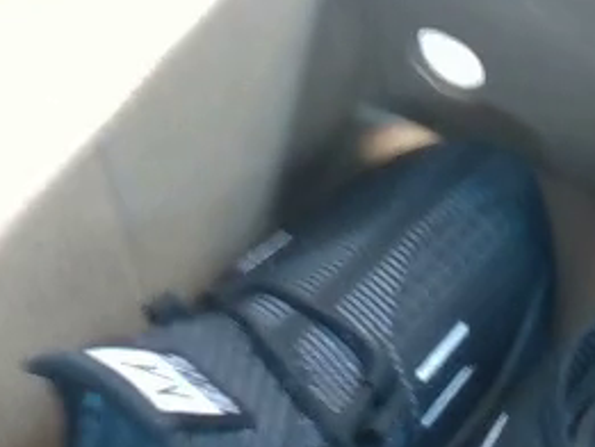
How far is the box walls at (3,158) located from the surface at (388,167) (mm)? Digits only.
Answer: 131
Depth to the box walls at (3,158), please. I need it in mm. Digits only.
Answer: 386
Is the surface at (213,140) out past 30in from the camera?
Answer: No.
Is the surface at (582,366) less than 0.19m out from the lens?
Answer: No.
